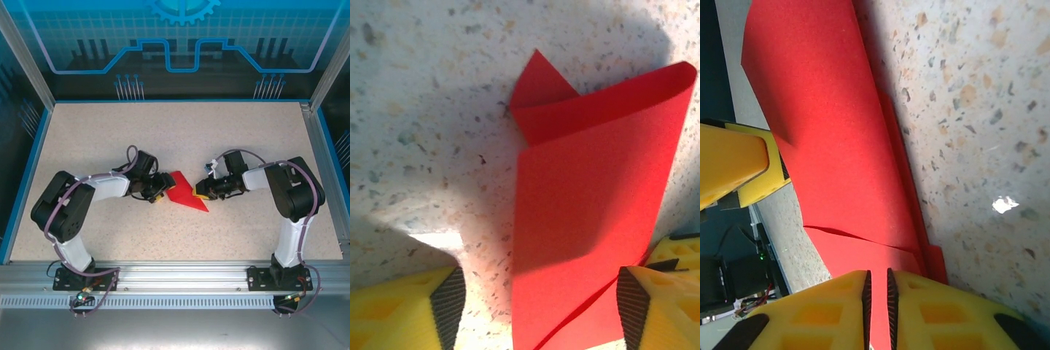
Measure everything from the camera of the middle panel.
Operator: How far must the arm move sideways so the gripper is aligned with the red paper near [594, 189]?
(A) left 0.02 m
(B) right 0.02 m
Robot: B
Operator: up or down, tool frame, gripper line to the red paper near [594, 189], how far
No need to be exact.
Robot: up 0.02 m
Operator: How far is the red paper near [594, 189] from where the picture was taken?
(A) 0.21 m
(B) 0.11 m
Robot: B
